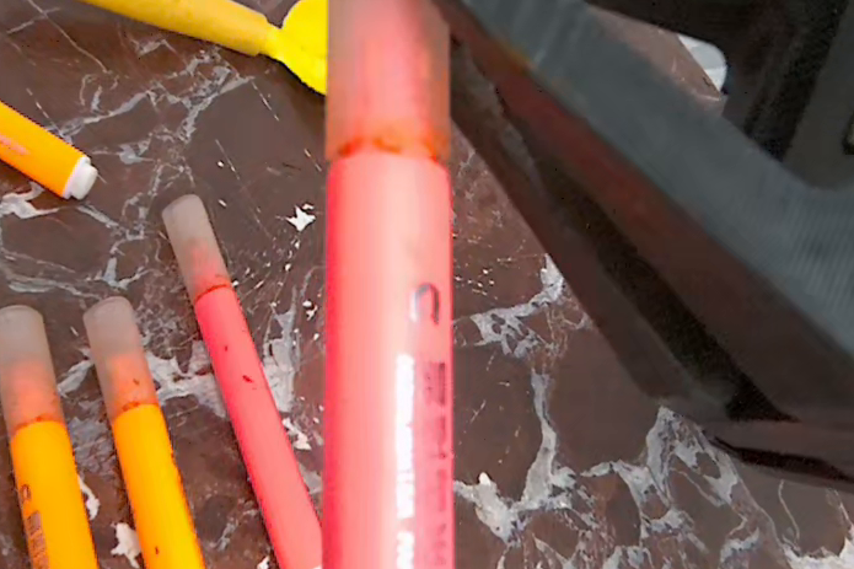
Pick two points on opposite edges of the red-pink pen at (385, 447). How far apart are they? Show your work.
Actual size ≈ 1.3 cm
Endpoints: (325, 447), (450, 447)
Apparent size = 450 - 325 = 125 px
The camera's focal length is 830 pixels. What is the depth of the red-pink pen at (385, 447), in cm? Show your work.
Distance from the camera = focal length · actual size / apparent size = 830 · 1.3 / 125 = 8.6 cm
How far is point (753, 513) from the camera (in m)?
0.380
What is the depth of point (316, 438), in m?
0.287
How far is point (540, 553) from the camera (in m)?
0.308
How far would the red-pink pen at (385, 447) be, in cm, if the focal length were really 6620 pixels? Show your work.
Distance from the camera = focal length · actual size / apparent size = 6620 · 1.3 / 125 = 68.8 cm
